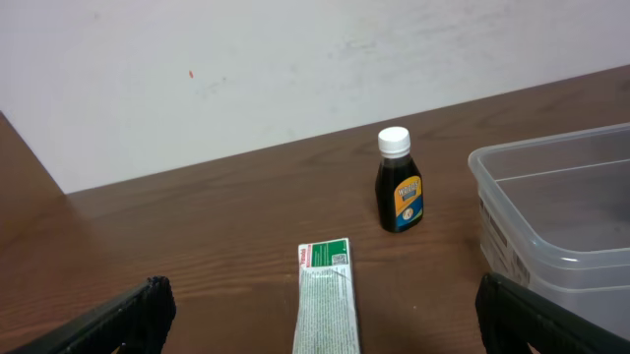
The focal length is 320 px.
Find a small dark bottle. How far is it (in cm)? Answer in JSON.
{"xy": [399, 177], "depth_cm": 31.6}
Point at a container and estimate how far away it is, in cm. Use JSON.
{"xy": [554, 178], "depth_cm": 27.8}
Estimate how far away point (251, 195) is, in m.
0.49
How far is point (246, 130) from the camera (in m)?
0.61
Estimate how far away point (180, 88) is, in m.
0.56
